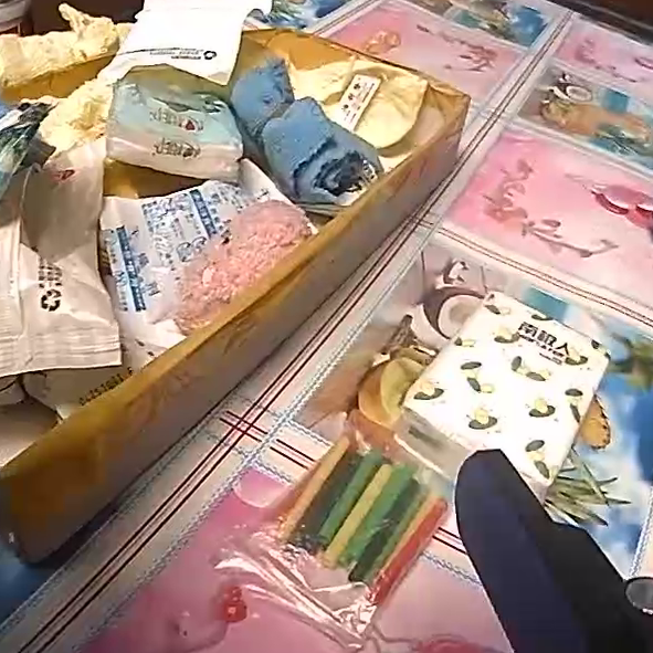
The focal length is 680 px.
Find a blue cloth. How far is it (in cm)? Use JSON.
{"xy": [324, 165], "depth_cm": 26.6}
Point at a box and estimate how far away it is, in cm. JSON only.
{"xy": [54, 488], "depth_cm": 15.8}
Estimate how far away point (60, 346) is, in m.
0.17
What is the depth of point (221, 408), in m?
0.22
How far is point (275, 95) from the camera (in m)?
0.29
